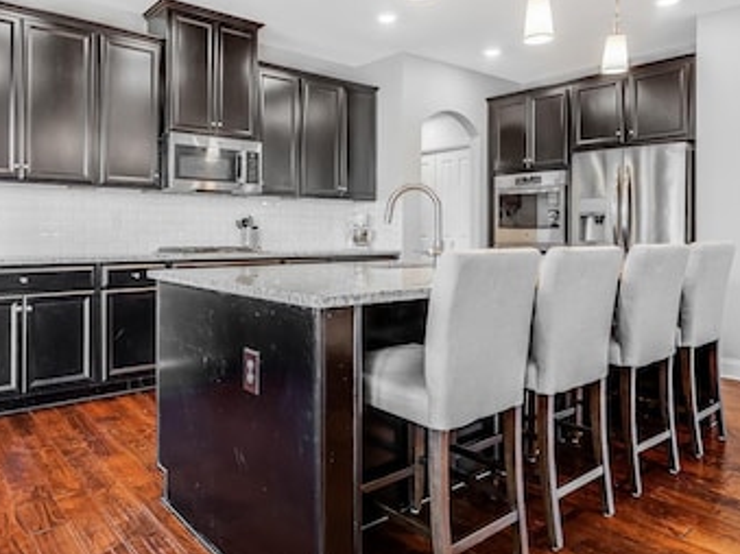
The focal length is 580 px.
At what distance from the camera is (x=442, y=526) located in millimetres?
1609

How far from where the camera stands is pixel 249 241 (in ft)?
15.8

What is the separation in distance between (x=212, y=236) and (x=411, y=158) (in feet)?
6.26

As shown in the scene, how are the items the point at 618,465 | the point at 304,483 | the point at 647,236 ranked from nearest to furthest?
1. the point at 304,483
2. the point at 618,465
3. the point at 647,236

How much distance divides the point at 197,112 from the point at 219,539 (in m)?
3.08

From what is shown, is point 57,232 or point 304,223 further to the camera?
point 304,223

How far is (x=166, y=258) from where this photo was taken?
382cm

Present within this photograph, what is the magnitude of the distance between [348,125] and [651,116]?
259 centimetres

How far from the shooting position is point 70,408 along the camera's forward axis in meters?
3.43

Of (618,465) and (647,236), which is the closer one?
(618,465)

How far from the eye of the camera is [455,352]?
1552mm

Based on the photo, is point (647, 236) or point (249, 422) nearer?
point (249, 422)

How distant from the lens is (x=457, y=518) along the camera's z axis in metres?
2.17

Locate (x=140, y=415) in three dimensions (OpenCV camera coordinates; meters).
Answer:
(-1.34, 0.79, 3.32)

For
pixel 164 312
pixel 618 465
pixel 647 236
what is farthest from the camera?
pixel 647 236

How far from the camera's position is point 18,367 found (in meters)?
3.25

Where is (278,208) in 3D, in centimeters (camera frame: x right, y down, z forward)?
(-85, -64, 514)

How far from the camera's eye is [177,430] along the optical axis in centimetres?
209

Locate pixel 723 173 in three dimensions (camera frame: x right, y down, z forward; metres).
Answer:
(2.53, -0.77, 4.27)

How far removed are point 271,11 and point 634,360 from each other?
333cm

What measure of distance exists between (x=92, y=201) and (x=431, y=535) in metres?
3.48

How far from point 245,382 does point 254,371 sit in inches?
2.6

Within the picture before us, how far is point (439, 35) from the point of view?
4665mm
